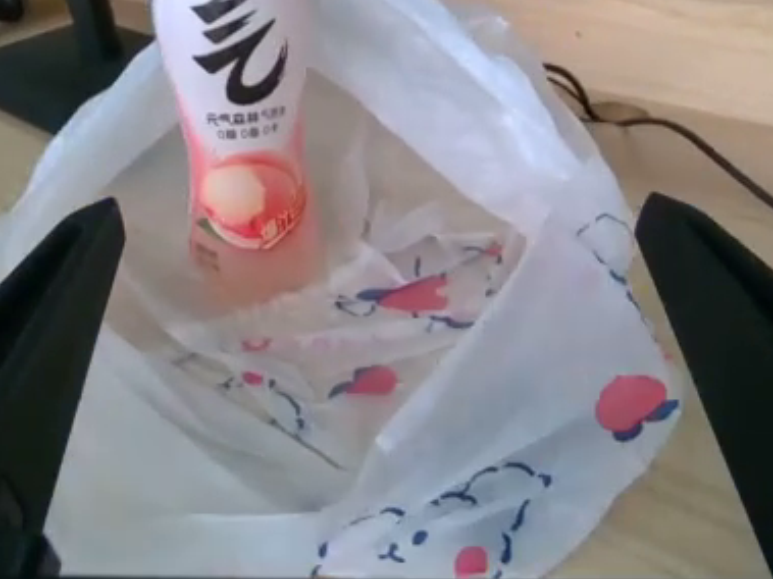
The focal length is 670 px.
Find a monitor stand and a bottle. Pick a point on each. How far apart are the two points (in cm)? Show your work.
Monitor stand: pixel (33, 78), depth ~ 60.8 cm
Bottle: pixel (231, 19), depth ~ 25.8 cm
Difference in the image plane ~ 24.3 cm
Depth difference = 60.8 - 25.8 = 35.0 cm
Total distance = sqrt(difference in the image plane**2 + depth difference**2) = sqrt(24.3**2 + 35.0**2) = 42.6 cm
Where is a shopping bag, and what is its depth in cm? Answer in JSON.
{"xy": [400, 425], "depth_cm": 24.6}
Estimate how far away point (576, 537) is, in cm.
22.6
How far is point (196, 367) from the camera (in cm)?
30.8
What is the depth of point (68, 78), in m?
0.605
